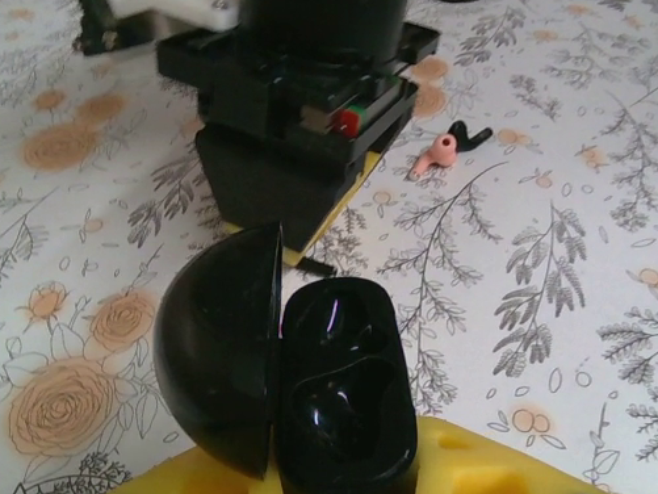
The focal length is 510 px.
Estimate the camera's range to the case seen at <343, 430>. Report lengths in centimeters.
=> 7.4 centimeters.
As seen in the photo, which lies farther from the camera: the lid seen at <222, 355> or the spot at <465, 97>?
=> The spot at <465, 97>.
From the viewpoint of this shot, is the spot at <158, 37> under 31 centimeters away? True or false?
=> True.
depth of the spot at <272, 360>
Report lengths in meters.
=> 0.070 meters.
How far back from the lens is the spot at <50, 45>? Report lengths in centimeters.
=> 39.3 centimeters.
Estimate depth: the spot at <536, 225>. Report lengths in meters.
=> 0.254 meters.
